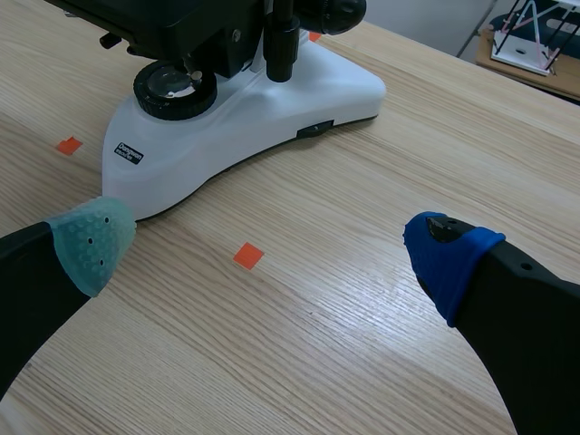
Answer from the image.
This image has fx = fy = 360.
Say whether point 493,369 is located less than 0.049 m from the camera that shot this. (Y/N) N
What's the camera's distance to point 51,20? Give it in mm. Looks like 442 mm.
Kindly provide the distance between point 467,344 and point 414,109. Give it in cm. I get 27 cm.
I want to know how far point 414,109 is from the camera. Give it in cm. It's 42 cm away.
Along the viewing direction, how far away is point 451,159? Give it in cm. Looks like 38 cm.
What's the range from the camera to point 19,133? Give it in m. I'd say 0.35 m.
